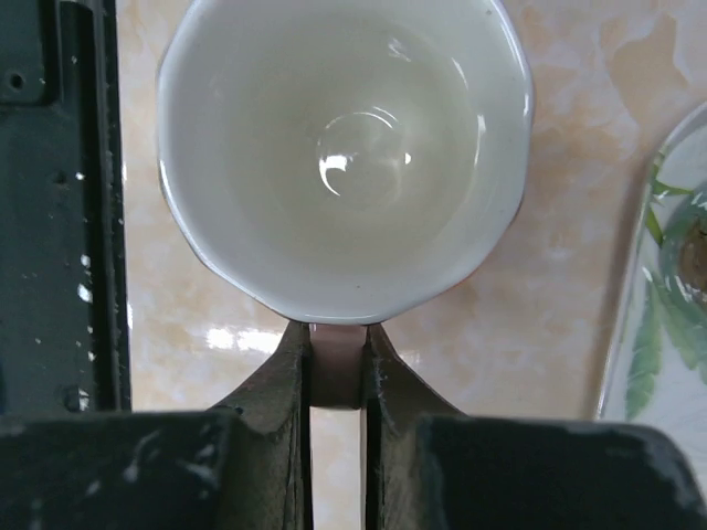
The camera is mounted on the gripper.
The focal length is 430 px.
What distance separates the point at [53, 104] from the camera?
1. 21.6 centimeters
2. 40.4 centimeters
1
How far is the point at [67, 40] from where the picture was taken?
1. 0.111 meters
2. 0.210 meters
2
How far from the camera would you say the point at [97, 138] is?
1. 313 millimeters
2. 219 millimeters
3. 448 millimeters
2
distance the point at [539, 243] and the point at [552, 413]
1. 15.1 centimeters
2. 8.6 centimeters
2
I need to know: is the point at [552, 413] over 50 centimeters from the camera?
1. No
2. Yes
1
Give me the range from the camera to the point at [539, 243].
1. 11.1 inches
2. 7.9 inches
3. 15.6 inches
2
